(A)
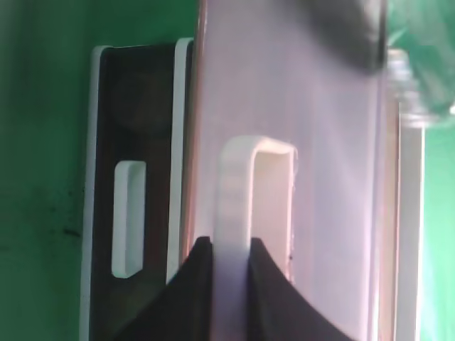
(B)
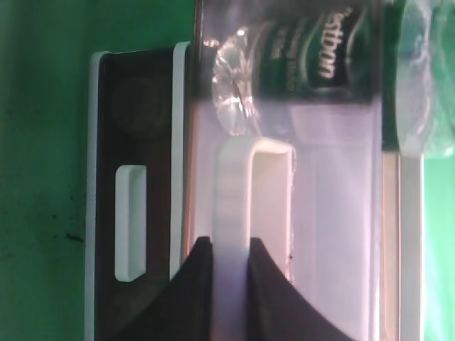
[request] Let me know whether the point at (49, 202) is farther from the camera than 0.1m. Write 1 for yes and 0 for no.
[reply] 1
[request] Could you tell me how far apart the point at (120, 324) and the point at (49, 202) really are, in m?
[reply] About 0.115m, straight-line.
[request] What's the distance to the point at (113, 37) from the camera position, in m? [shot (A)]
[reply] Estimated at 0.350m.
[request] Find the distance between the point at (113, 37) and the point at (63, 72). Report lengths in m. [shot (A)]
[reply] About 0.080m, straight-line.
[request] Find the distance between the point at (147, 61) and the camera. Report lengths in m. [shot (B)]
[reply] Around 0.293m.
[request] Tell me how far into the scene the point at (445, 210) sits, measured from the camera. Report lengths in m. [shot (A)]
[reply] I'd say 0.445m.
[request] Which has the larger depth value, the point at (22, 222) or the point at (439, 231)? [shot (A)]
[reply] The point at (439, 231) is more distant.
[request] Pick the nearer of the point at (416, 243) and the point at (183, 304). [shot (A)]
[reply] Going with the point at (183, 304).
